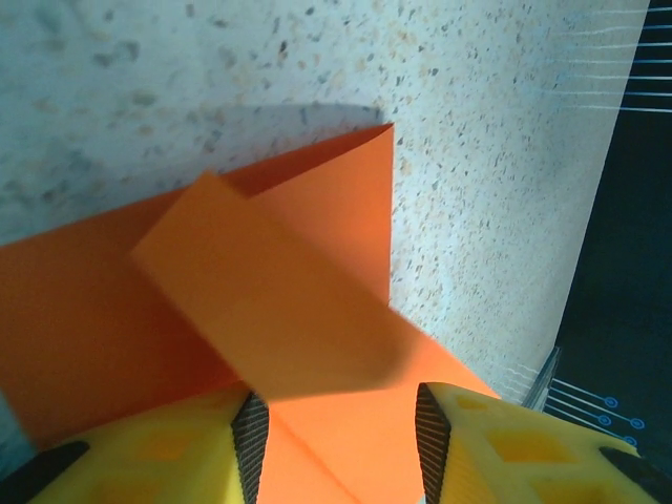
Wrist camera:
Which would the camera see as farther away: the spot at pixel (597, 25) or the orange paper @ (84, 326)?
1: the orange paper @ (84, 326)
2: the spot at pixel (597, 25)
2: the spot at pixel (597, 25)
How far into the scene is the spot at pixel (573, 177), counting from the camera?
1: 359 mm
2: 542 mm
1: 359 mm
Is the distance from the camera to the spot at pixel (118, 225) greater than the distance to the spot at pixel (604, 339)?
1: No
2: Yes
1: No
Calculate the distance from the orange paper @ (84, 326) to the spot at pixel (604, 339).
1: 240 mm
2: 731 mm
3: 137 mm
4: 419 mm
2: 731 mm
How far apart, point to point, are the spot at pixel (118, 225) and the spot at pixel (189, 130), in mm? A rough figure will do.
20 mm
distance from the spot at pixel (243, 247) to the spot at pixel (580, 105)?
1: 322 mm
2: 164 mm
1: 322 mm
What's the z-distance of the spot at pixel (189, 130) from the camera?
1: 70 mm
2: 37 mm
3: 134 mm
1: 70 mm
